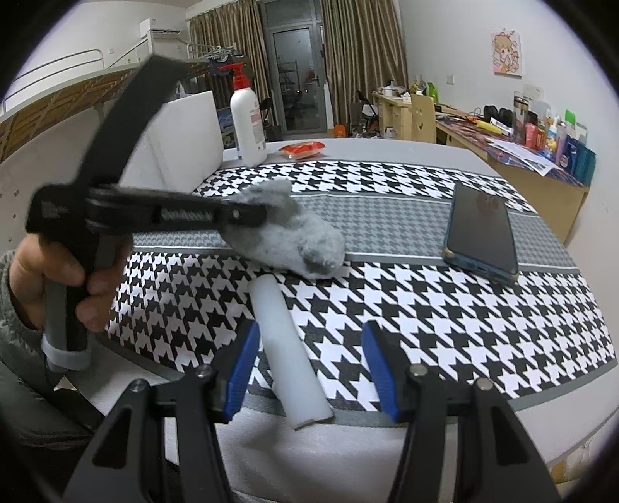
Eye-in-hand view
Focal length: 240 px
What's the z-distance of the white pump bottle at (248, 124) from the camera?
34.1 cm.

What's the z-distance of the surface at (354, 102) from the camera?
291.2 cm.

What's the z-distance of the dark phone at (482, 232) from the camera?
18.4 cm.

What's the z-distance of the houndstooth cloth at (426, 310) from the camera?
15.0 cm.

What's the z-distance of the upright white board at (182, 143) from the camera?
30.3 cm.

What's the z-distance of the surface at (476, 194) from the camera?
23.8 cm.

